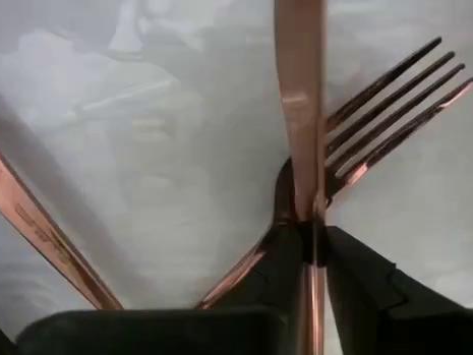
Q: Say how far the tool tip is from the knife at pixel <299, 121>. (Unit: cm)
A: My estimate: 4.0 centimetres.
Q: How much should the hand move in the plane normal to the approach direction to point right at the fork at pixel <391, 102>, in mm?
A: Move the gripper 25 millimetres to the right and 45 millimetres up.
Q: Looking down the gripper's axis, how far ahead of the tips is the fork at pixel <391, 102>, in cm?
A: Around 1.3 centimetres forward.
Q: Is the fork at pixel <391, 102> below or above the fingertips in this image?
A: In the image, the fork at pixel <391, 102> is above the fingertips.
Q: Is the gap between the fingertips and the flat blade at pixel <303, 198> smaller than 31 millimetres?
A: Yes
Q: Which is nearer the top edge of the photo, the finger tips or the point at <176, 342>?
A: The finger tips are nearer the top of the photo than the point at <176, 342>.
